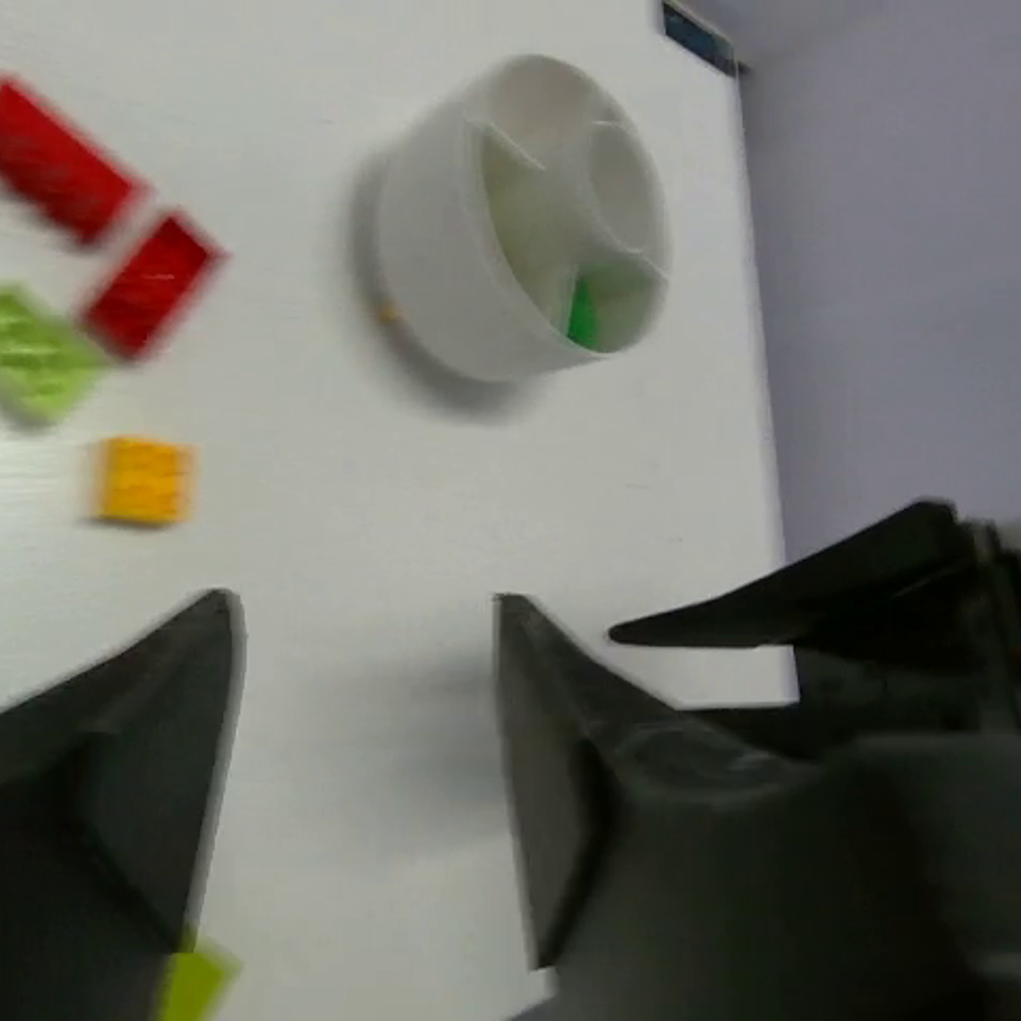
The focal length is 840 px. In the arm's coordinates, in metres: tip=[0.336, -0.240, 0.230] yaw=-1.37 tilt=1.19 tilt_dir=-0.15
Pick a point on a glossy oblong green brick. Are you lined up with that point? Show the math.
Glossy oblong green brick: pixel (20, 349)
Going straight down, the gripper lands at: (3, 635)
Gap right in the image ≈ -0.009 m (measured parallel to the ground, though from here the point appears right of the landing spot)
Gap up in the image ≈ 0.103 m
Image right, in the arm's axes = (cos(yaw), sin(yaw)) = (cos(-1.37), sin(-1.37)) = (0.199, -0.980)
Image up, in the arm's axes = (-sin(yaw), cos(yaw)) = (0.980, 0.199)
Move = gap right · image right + gap up · image up = -0.009 · (0.199, -0.980) + 0.103 · (0.980, 0.199) = (0.099, 0.029) m
Target = tip + move = (0.336, -0.240) + (0.099, 0.029) = (0.435, -0.211) m
Length of the move = √(0.099² + 0.029²) = 0.103 m
Lined up (within 0.02 m)? 0.103 ≥ 0.02, so no
